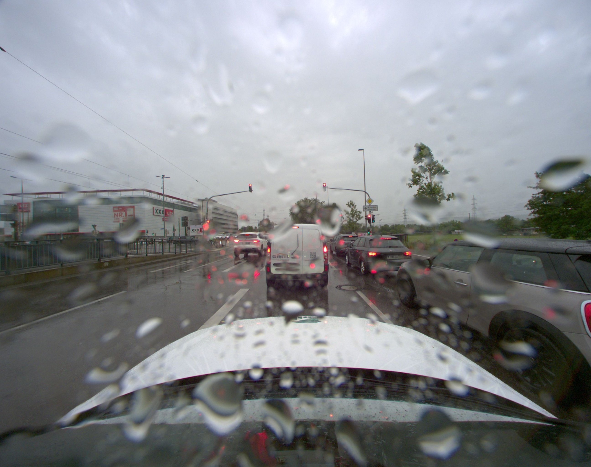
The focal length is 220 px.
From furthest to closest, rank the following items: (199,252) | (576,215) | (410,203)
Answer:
(576,215)
(410,203)
(199,252)

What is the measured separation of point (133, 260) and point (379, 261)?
11501 mm

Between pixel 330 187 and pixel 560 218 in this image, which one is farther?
pixel 560 218

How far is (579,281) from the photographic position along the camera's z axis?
193 cm

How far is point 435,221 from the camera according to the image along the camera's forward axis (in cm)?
1647

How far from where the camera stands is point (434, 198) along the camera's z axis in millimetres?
16399

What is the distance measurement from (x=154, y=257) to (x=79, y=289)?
173 inches

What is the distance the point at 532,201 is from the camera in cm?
3107

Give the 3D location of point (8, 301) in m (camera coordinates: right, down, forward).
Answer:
(-8.28, 1.95, 6.28)

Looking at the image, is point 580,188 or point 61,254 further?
point 580,188

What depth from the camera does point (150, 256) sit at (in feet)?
40.4

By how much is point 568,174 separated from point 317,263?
145ft

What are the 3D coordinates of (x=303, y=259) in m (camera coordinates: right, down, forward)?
(0.11, 0.72, 5.89)

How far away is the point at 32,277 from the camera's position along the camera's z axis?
6855 millimetres

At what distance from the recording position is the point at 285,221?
5.95 metres

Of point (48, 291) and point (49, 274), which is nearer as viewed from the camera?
point (48, 291)

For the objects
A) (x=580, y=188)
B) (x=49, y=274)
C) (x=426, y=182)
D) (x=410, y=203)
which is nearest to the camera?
(x=49, y=274)

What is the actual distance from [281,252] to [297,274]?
0.71 m

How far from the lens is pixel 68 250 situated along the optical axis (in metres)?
8.08

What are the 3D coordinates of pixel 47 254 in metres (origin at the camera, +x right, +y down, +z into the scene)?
(-8.44, 0.75, 7.41)

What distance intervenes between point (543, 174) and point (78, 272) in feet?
157

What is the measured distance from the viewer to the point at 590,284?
1961 millimetres

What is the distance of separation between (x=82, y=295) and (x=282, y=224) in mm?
8644
